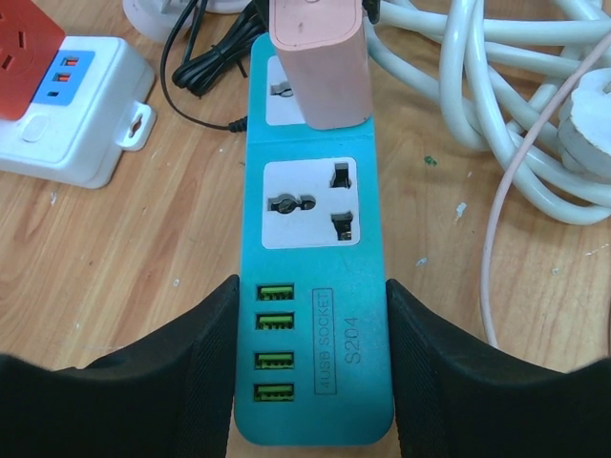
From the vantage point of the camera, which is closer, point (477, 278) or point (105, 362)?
point (105, 362)

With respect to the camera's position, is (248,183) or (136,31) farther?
(136,31)

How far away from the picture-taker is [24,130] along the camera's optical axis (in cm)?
21.8

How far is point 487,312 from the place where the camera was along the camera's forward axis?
5.65 inches

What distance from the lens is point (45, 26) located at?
0.729 ft

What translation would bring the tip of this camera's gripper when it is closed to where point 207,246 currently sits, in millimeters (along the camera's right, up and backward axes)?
(-50, 12, -45)

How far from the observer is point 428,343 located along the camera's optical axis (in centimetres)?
8.5

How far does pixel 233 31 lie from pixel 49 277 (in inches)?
6.31

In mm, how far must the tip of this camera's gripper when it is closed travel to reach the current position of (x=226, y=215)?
69

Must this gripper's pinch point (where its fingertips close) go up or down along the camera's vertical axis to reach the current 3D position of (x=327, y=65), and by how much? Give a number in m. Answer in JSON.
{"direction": "up", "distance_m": 0.067}

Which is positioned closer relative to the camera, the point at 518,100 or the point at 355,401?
the point at 355,401

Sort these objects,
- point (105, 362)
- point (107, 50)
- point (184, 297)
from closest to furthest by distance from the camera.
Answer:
point (105, 362) < point (184, 297) < point (107, 50)

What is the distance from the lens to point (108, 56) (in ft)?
0.707

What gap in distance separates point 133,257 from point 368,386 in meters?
0.140

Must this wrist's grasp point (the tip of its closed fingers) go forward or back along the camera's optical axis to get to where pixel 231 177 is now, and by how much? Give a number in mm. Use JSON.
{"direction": "forward", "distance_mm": 54}

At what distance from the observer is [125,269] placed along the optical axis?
20.5cm

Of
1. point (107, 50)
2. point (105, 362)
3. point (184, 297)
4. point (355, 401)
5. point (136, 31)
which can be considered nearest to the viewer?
point (105, 362)

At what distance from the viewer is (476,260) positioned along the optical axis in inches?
6.07

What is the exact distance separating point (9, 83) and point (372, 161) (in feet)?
0.634

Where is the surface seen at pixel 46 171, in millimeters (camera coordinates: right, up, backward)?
(-130, 29, -211)

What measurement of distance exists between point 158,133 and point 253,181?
11.2cm

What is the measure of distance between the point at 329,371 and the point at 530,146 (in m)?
0.095

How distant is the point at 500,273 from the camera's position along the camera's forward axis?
15.0 cm

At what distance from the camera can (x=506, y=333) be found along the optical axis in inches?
5.62

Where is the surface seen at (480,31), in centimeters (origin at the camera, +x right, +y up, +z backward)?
(5.5, 6.1, -12.6)

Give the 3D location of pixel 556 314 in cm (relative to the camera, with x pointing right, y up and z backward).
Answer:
(8.8, -3.0, -14.0)

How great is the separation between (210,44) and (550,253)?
0.675 ft
